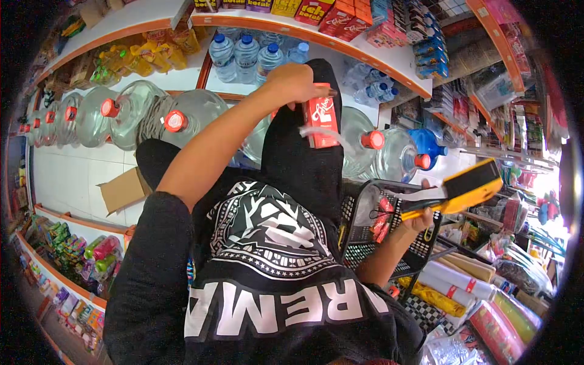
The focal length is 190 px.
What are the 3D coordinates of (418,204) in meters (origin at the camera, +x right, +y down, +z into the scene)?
(0.223, 0.034, 0.265)

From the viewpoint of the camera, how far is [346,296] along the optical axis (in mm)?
191

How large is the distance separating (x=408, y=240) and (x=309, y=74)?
1.228 ft

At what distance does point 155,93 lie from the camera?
46.5 centimetres

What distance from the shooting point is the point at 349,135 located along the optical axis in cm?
76.6

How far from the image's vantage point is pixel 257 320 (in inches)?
5.59

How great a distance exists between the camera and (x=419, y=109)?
3.091ft

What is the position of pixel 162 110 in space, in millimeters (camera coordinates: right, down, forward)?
(-419, -244, 470)

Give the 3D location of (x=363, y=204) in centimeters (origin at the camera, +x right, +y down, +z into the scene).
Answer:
(35.7, 9.5, 85.3)

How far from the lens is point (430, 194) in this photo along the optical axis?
24.7 centimetres

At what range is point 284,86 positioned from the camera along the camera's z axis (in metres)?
0.228

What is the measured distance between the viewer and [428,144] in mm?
911

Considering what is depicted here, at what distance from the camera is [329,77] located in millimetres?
382
